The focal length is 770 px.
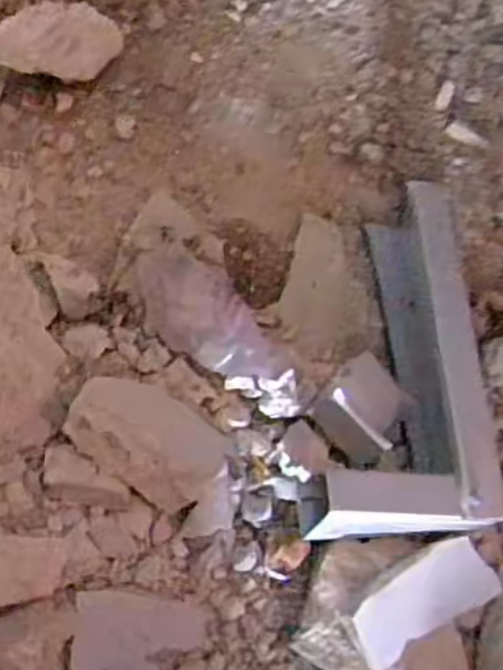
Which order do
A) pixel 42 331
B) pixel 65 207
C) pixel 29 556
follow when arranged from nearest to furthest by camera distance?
pixel 29 556, pixel 42 331, pixel 65 207

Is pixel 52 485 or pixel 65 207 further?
pixel 65 207

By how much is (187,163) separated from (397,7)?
262 millimetres

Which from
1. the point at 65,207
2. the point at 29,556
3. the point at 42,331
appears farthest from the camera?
the point at 65,207

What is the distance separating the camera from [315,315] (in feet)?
2.320

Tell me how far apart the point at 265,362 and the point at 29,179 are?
0.266m

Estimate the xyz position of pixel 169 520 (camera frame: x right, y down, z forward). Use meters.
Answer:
(-0.066, 0.149, 0.607)

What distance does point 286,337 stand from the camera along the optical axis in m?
0.685

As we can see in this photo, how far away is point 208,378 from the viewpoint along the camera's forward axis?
63.5 cm

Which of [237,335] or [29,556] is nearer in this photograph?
[29,556]

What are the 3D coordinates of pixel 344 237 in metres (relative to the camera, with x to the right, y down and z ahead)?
(0.083, -0.088, 0.732)

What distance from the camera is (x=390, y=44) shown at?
78.6 centimetres

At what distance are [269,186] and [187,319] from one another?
171 mm

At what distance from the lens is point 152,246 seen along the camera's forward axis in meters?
0.644

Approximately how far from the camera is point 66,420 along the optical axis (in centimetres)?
58.5

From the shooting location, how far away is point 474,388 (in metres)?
0.639

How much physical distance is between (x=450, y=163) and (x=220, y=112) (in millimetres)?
221

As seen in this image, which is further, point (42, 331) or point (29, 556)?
point (42, 331)

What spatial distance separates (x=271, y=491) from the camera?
62.8 centimetres

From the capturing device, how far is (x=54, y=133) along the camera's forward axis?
2.284 feet

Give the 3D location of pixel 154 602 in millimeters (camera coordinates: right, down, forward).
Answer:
(-77, 214, 603)

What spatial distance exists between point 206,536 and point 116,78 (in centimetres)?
41.9

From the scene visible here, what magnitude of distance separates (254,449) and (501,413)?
0.802ft
